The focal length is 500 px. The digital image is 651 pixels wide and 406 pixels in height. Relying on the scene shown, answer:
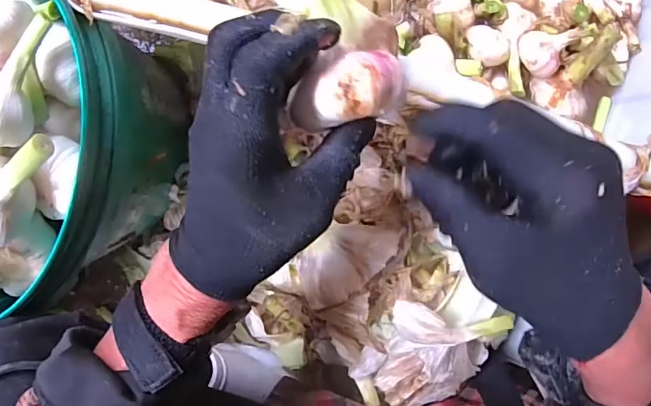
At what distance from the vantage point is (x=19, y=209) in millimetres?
285

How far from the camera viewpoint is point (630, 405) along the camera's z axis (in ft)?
0.661

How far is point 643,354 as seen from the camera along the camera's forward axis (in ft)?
0.645

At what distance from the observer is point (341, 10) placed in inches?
9.28

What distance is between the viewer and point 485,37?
0.388 m

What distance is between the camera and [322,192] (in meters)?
0.231

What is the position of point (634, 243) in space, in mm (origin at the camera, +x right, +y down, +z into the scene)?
(487, 57, 678)

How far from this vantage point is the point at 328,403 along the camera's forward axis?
40.5cm

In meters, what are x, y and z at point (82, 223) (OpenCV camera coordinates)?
(-0.166, 0.012, 0.314)

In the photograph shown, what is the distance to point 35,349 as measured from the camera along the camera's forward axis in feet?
0.893

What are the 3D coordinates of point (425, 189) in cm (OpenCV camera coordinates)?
(4.2, -0.6, 20.9)

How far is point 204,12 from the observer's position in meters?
0.298
